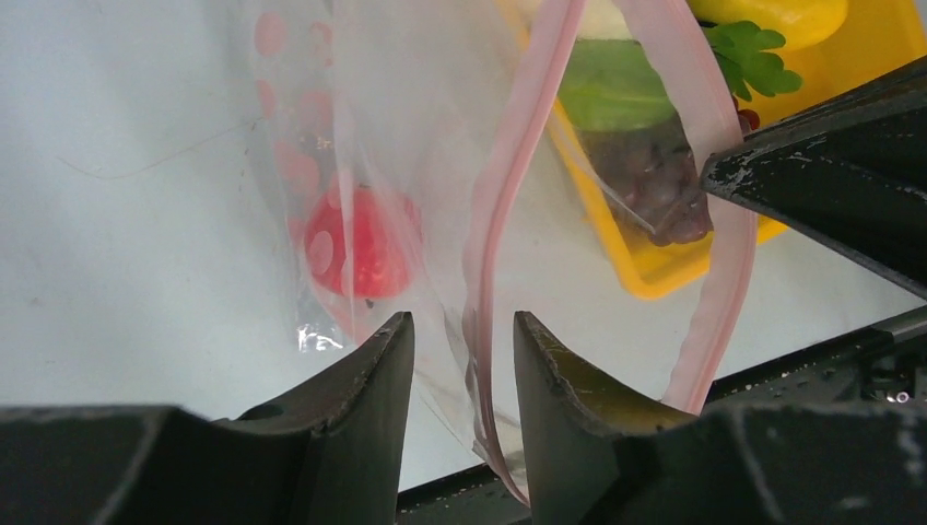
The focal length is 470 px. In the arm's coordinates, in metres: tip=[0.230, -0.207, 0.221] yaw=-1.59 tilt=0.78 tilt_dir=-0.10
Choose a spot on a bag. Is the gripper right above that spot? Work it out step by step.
Bag: at (410, 92)
Going straight down, the gripper lands at: (444, 261)
Offset right in the picture ≈ -0.023 m
Offset up in the picture ≈ 0.124 m
Picture right, in the arm's axes = (cos(yaw), sin(yaw)) = (cos(-1.59), sin(-1.59)) = (-0.019, -1.000)
Picture up, in the arm's axes = (-sin(yaw), cos(yaw)) = (1.000, -0.019)
Move = offset right × picture right + offset up × picture up = -0.023 × (-0.019, -1.000) + 0.124 × (1.000, -0.019) = (0.124, 0.021) m
Target = tip + move = (0.230, -0.207) + (0.124, 0.021) = (0.354, -0.186) m
Distance to move = √(0.124² + 0.021²) = 0.126 m
Lined up (within 0.02 m)? 0.126 ≥ 0.02, so no
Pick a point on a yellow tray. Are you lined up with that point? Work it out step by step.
Yellow tray: at (877, 43)
Going straight down, the gripper lands at: (444, 261)
Offset right in the picture ≈ 0.297 m
Offset up in the picture ≈ 0.150 m
Picture right, in the arm's axes = (cos(yaw), sin(yaw)) = (cos(-1.59), sin(-1.59)) = (-0.019, -1.000)
Picture up, in the arm's axes = (-sin(yaw), cos(yaw)) = (1.000, -0.019)
Move = offset right × picture right + offset up × picture up = 0.297 × (-0.019, -1.000) + 0.150 × (1.000, -0.019) = (0.144, -0.300) m
Target = tip + move = (0.230, -0.207) + (0.144, -0.300) = (0.374, -0.507) m
Distance to move = √(0.144² + (-0.300)²) = 0.333 m
Lined up (within 0.02 m)? 0.333 ≥ 0.02, so no
